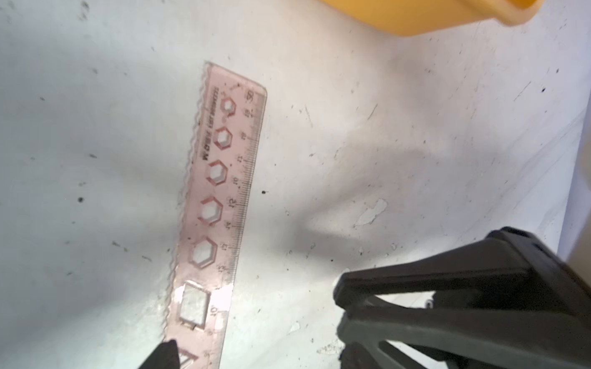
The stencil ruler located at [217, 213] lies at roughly 13 centimeters from the camera.
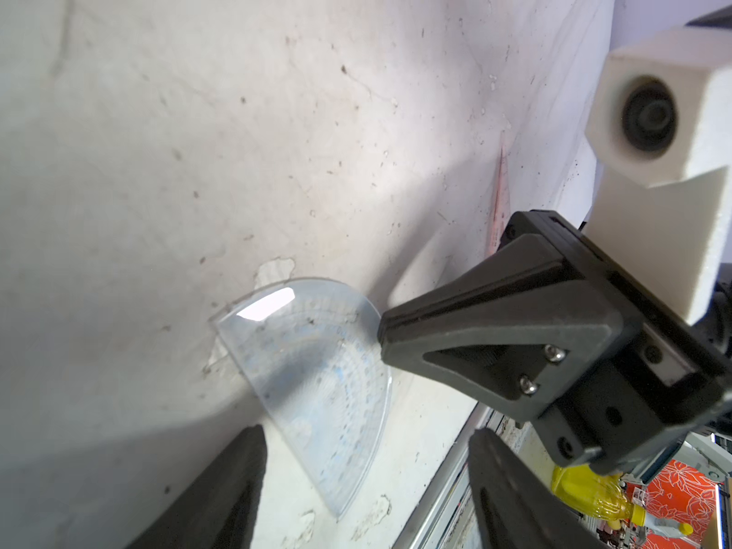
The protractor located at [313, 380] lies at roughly 11 centimeters from the camera.
